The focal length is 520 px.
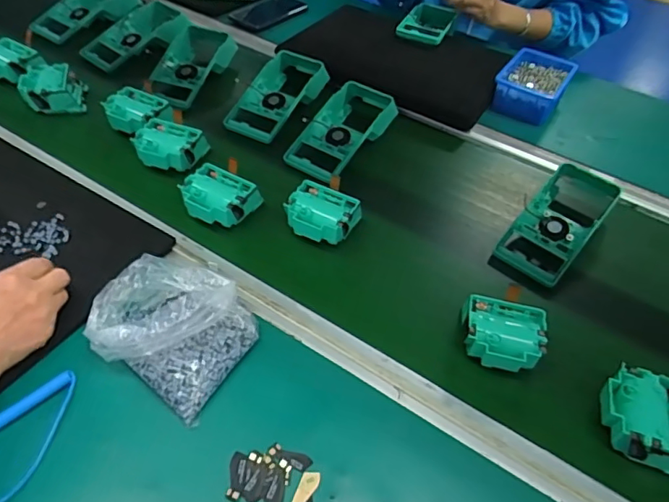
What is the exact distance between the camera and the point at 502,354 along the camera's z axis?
0.48 meters

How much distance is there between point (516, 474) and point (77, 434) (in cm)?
36.8

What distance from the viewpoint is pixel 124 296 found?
483mm

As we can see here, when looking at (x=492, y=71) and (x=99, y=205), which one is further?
(x=492, y=71)

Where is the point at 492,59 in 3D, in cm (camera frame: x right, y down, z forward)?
(25.9, -31.3, 84.4)

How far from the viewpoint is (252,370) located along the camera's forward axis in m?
0.47

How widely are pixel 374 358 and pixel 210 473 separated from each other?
0.18 metres

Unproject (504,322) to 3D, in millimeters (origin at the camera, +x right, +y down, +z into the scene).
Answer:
(166, 70, 503)

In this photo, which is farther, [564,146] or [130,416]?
[564,146]

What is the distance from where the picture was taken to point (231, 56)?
0.86 metres

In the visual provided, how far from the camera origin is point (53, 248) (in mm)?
549

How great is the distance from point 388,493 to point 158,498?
0.18 metres

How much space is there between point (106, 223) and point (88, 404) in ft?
0.71

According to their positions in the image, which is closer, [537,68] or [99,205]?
[99,205]

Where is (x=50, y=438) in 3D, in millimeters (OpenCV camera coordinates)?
(-234, 155, 424)

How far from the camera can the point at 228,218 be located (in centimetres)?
58.8

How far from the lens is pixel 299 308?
54.0 centimetres

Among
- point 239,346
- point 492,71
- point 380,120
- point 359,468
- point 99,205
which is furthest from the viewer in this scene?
point 492,71

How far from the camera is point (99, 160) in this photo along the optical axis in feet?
2.49

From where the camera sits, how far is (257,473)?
0.42m

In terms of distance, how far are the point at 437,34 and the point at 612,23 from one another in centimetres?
36.7

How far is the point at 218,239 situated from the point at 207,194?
5.8 cm

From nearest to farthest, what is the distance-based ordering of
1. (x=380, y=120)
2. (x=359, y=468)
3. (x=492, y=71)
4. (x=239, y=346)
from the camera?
(x=359, y=468) → (x=239, y=346) → (x=380, y=120) → (x=492, y=71)
